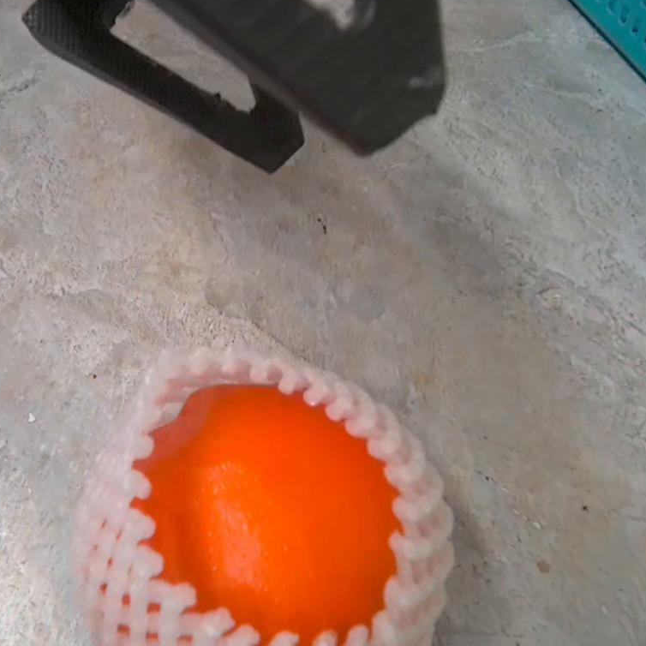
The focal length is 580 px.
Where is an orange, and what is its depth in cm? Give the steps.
Pixel: (273, 514)
Opposite edges: (153, 450), (386, 580)
Apparent span = √((386 − 153)² + (580 − 450)²) = 267 px
Physical span ≈ 5.5 cm
Distance from the camera = focal length × physical span ÷ apparent span = 580 × 5.5 ÷ 267 = 11.9 cm
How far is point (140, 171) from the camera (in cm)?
27.0
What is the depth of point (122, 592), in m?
0.115
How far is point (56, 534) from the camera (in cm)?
18.4
